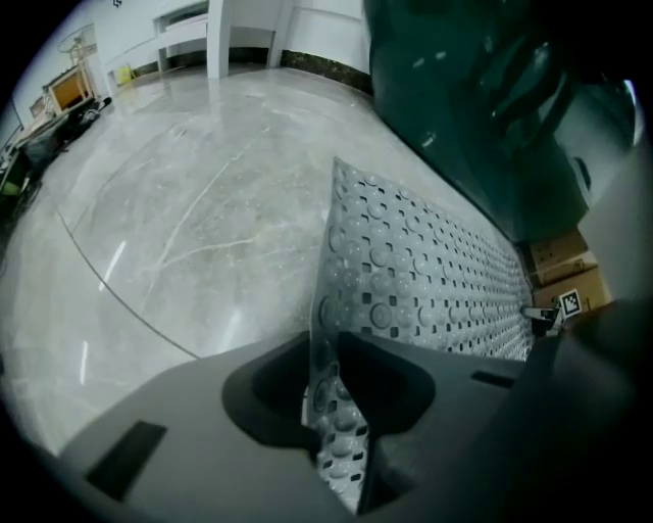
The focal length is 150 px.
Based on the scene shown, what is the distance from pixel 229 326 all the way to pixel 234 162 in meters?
0.16

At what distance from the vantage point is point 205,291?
3.67 inches

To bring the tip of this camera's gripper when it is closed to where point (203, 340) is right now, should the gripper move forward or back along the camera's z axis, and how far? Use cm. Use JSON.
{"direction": "back", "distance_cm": 2.9}

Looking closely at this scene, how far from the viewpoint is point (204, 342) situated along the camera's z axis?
8.1 centimetres

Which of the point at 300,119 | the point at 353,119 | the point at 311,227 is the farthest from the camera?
the point at 353,119

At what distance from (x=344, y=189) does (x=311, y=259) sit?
0.279 ft

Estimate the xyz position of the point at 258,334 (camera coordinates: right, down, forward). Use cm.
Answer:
(-4.9, 5.4, 9.9)

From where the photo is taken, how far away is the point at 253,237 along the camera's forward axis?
0.387 ft

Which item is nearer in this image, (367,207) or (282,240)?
(282,240)

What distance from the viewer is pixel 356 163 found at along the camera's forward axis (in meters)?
0.20

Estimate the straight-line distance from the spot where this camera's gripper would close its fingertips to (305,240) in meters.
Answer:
0.08

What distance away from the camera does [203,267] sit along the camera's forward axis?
0.10 metres

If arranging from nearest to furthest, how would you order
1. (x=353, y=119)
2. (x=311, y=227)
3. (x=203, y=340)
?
(x=203, y=340)
(x=311, y=227)
(x=353, y=119)

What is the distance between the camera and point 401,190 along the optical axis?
7.18 inches

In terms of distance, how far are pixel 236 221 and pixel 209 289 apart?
0.06 m

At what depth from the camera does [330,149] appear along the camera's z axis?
0.19m

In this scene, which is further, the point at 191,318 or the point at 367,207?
the point at 367,207

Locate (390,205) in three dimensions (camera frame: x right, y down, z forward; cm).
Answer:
(7.1, -6.1, 16.2)

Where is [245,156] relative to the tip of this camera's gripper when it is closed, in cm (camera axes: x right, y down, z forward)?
(-10.1, -17.1, 3.5)

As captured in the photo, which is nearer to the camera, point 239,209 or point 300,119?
point 239,209

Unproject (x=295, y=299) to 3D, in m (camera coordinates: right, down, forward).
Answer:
(-0.024, 0.030, 0.111)

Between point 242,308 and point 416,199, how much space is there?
0.23 metres

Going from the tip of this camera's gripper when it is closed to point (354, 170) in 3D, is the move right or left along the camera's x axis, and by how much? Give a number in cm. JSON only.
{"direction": "right", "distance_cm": 2.6}

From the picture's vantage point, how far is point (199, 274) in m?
0.10

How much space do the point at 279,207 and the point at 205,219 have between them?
0.07 metres

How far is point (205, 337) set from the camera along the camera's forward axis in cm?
8.3
